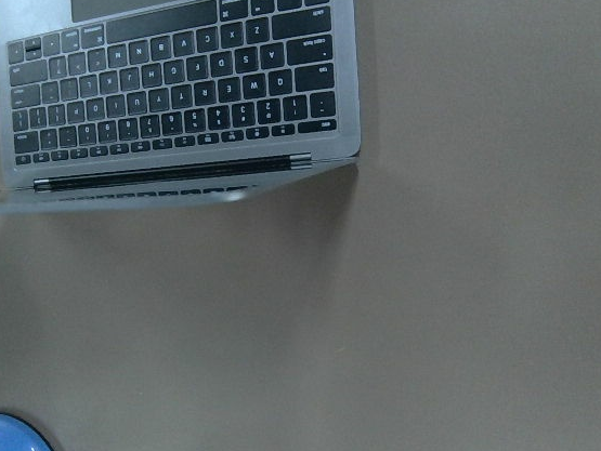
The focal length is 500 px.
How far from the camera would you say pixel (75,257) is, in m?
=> 0.408m
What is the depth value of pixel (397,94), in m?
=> 0.327m
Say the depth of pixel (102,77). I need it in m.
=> 0.380m
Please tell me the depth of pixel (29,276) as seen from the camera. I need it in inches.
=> 16.6in
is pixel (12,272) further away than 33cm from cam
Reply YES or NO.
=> YES
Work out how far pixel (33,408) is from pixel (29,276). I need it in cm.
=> 11.6cm
